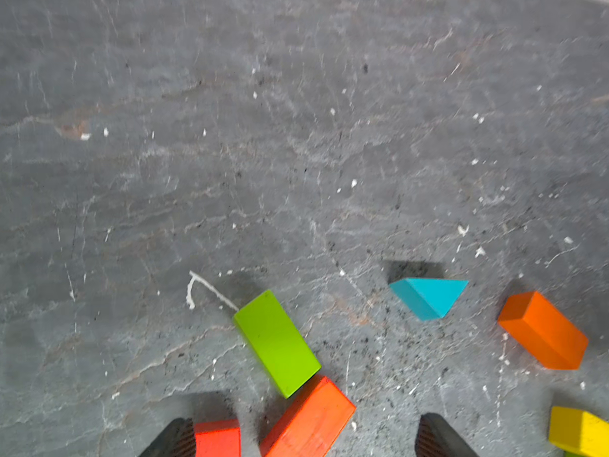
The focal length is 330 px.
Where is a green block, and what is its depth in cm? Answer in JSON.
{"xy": [288, 359], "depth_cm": 21.5}
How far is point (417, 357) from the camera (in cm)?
26.7
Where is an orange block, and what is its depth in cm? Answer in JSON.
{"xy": [532, 320], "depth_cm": 27.0}
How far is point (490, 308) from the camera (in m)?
0.296
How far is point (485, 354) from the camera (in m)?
0.283
